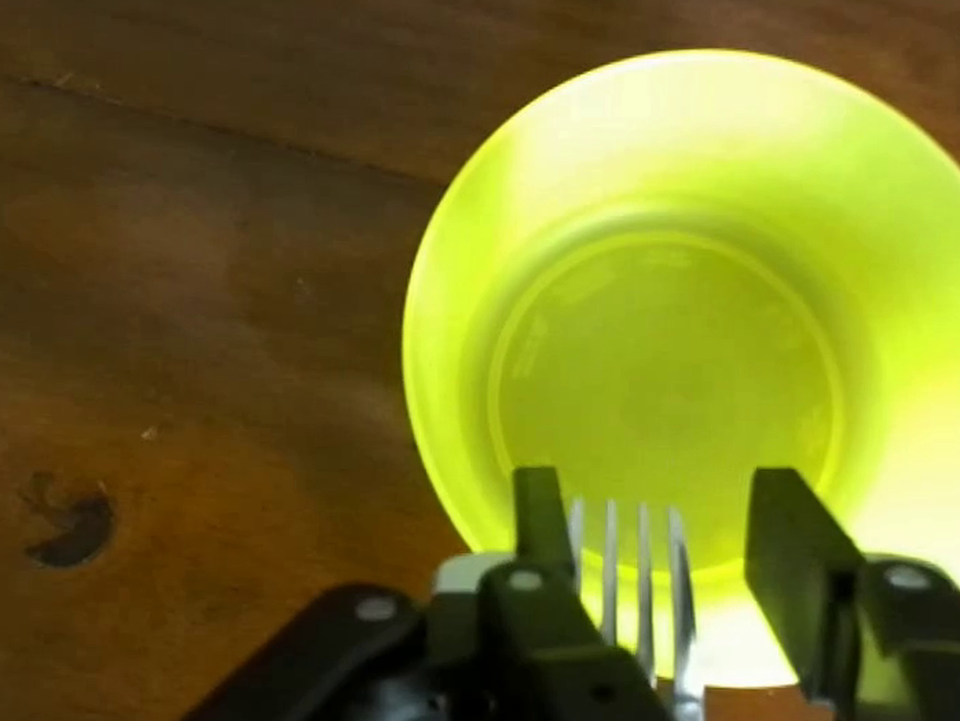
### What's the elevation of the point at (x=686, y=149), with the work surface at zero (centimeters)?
3.6 cm

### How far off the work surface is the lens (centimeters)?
22.5 cm

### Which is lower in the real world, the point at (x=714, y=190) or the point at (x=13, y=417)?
The point at (x=13, y=417)

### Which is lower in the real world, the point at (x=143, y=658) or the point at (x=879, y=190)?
The point at (x=143, y=658)

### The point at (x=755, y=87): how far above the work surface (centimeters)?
5.4 cm

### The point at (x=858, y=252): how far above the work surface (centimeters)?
2.9 cm

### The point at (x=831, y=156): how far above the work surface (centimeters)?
4.4 cm

